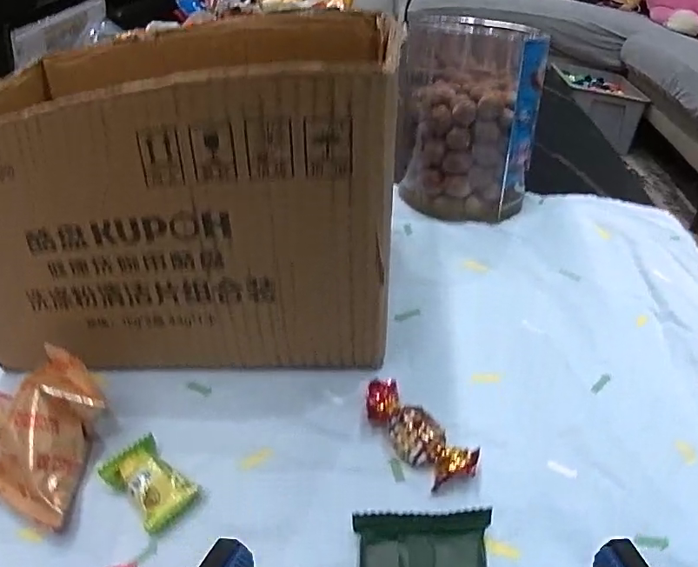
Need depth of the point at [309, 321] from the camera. It's roughly 24.6 cm from the lens.
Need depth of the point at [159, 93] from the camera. It's roughly 17.9 cm from the lens.
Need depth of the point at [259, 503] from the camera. It's roughly 20.6 cm from the lens.
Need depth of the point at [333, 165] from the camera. It's roughly 19.6 cm from the lens.
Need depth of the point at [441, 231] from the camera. It's roughly 36.7 cm from the lens.
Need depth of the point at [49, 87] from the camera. It's roughly 31.2 cm from the lens.
